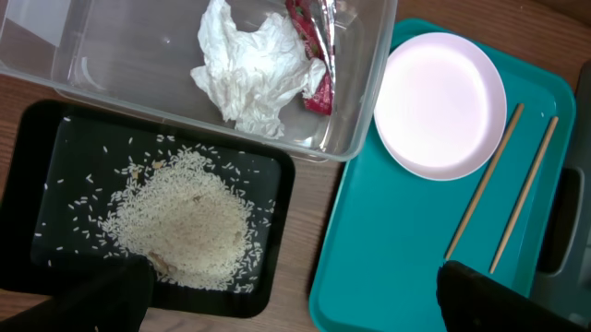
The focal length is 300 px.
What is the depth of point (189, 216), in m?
0.345
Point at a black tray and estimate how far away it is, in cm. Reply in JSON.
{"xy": [50, 160], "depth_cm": 31.9}
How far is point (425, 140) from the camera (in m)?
0.393
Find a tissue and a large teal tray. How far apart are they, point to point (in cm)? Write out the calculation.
Tissue: at (259, 70), depth ~ 32.9 cm
Large teal tray: at (399, 210), depth ~ 39.1 cm
Offset across the image ~ 23.9 cm
Depth offset = 39.1 - 32.9 = 6.2 cm
Straight-line distance = sqrt(offset across the image**2 + depth offset**2) = sqrt(23.9**2 + 6.2**2) = 24.7 cm
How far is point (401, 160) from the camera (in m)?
0.381
